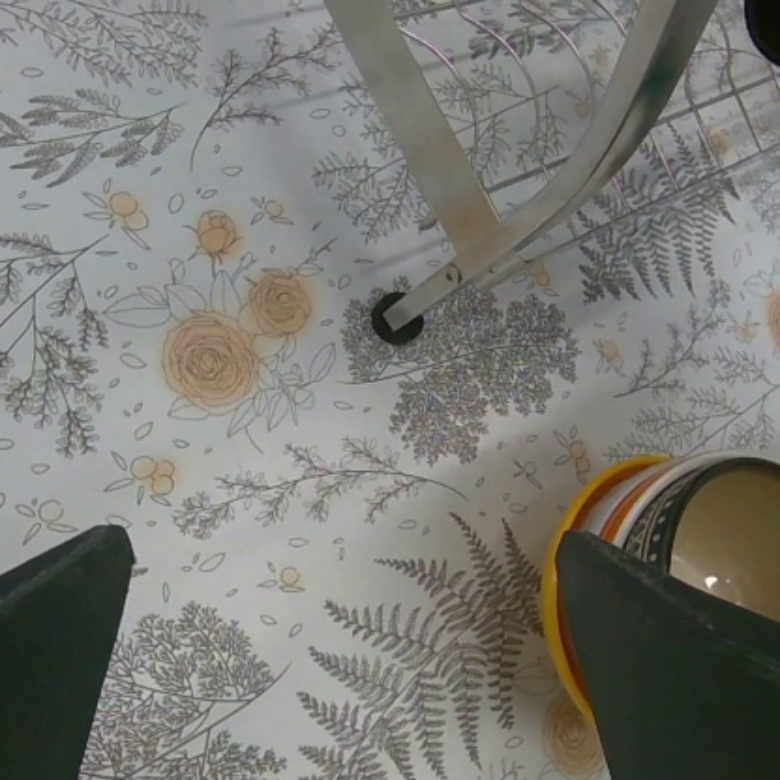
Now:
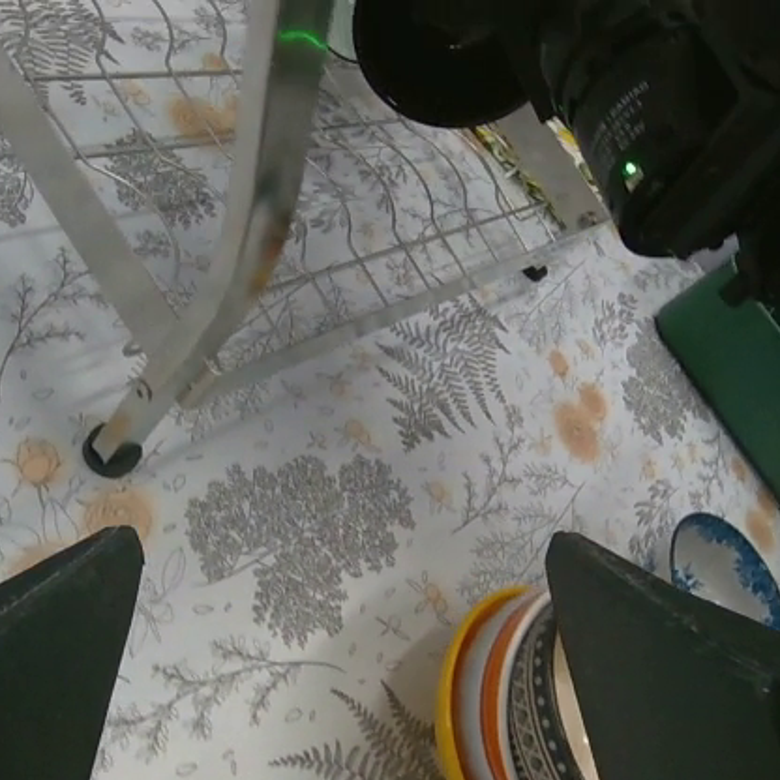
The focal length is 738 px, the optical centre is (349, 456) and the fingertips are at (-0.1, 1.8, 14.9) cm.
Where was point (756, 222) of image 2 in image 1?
out of view
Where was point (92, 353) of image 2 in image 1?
[285, 141]
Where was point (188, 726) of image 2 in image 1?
[307, 506]
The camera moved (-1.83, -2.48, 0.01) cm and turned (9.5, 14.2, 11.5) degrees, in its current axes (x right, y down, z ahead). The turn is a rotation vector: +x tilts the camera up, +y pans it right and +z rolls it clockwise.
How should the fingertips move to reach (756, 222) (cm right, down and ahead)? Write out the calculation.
In image 1: out of view, so can't triangulate
Depth by eye ≈ 24.8 cm
Right of the camera ≈ 13.9 cm
Down from the camera ≈ -8.0 cm
Offset = (right, down, depth) − fingertips = (13.9, -8.0, 24.8) − (-0.1, 1.8, 14.9) = (14.0, -9.8, 9.9) cm
Between the fingers? no
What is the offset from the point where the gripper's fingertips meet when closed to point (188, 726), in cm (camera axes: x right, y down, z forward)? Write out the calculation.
In image 1: (307, 506)
Lens distortion: small
With the camera's turn undone = (307, 506) rotated by (-9.5, -14.2, -11.5) degrees = (139, 664)
Shift in y = 664 − 726 = -62 px
Pixels from centre = 664 − 456 = 208 px
Depth = (focal length × move down − pixels from centre × move ahead) ÷ shift = (738 × (-2.48) − 208 × 0.01) ÷ (-62) = (-1830.24 − 2.08) ÷ (-62) = -1832.32 ÷ (-62) = 29.6 cm
Right of the camera = (x − centre x) × depth ÷ focal length = (188 − 349) × 29.6 ÷ 738 = -6.5 cm
Down from the camera = (y − centre y) × depth ÷ focal length = (726 − 456) × 29.6 ÷ 738 = 10.8 cm
Offset = (right, down, depth) − fingertips = (-6.5, 10.8, 29.6) − (-0.1, 1.8, 14.9) = (-6.4, 9.0, 14.7) cm
Between the fingers? no
